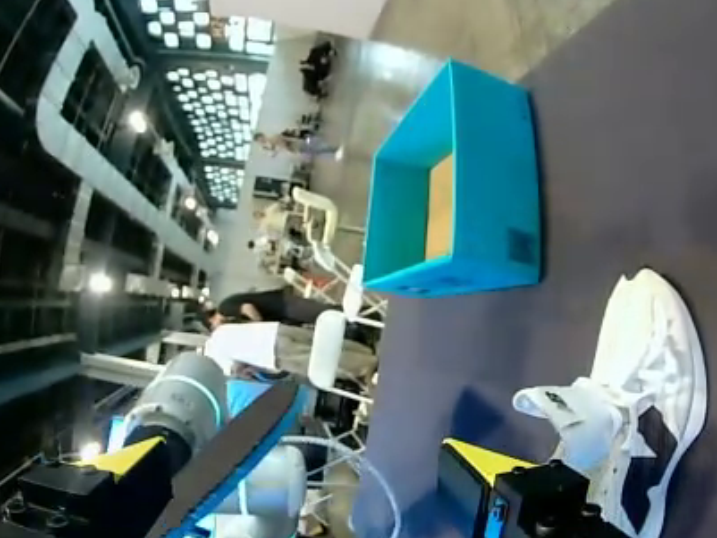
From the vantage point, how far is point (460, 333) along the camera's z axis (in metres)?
0.623

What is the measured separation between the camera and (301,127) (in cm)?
671.3

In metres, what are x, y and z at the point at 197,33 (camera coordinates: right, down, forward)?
(-2.750, -4.497, 5.525)

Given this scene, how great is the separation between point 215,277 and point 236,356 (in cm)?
482.4

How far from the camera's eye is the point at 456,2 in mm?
2440

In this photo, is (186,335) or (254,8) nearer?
(254,8)

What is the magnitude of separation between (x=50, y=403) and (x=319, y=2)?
25.128 feet

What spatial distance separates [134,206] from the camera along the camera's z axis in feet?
21.300

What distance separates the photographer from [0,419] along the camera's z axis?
10.254ft

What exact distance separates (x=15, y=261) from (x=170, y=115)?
14.656 feet

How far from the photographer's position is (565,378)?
0.374 metres

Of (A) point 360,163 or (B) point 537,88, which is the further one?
(A) point 360,163

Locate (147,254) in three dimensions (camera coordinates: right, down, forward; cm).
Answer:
(-430.8, -38.1, 688.8)

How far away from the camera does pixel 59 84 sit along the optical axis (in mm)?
3668

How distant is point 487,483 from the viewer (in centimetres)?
7.6

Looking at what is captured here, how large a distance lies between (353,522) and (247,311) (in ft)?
7.915

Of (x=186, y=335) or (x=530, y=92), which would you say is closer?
(x=530, y=92)

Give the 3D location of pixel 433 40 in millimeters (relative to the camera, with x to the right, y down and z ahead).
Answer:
(727, -2038, 2868)

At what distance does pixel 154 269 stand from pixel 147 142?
270.2 centimetres

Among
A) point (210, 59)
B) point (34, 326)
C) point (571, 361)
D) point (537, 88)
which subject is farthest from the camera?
point (210, 59)

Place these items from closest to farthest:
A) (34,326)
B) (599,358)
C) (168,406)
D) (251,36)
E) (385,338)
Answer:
1. (599,358)
2. (168,406)
3. (385,338)
4. (34,326)
5. (251,36)

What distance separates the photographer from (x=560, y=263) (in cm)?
41.9

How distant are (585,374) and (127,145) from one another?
25.892 ft
